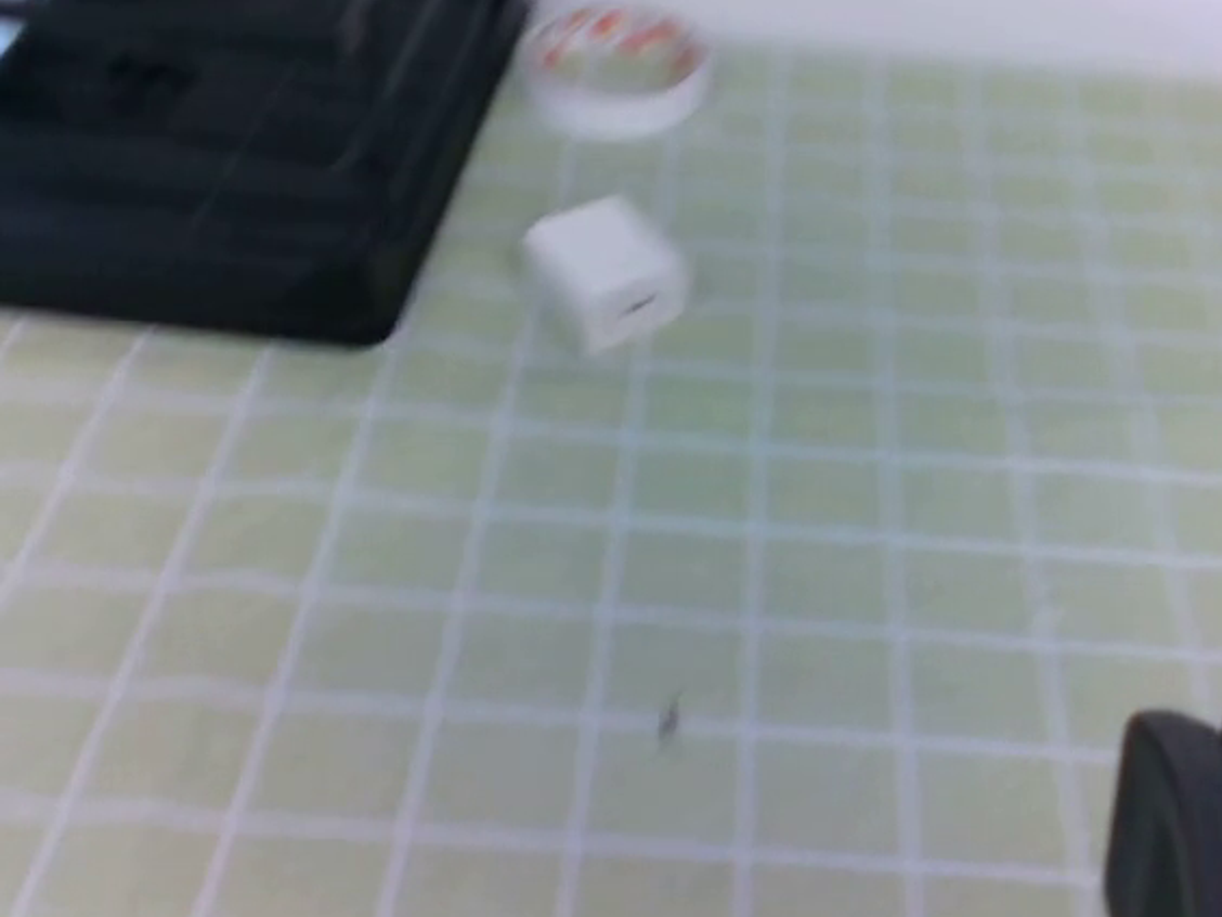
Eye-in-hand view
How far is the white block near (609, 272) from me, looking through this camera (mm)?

Approx. 528 millimeters

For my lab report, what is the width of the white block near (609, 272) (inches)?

Approx. 2.1 inches

